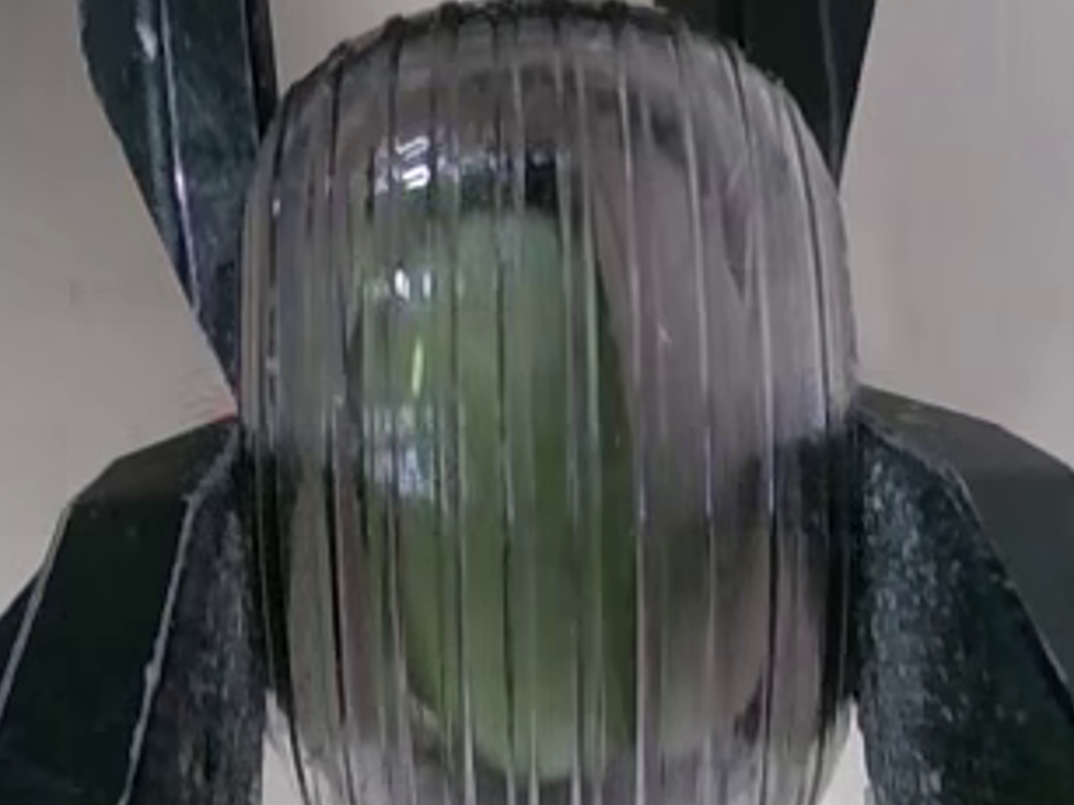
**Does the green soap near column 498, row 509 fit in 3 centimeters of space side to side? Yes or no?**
Yes

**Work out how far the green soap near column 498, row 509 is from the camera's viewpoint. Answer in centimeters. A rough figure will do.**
8 centimeters

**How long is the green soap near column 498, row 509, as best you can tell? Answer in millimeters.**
35 millimeters

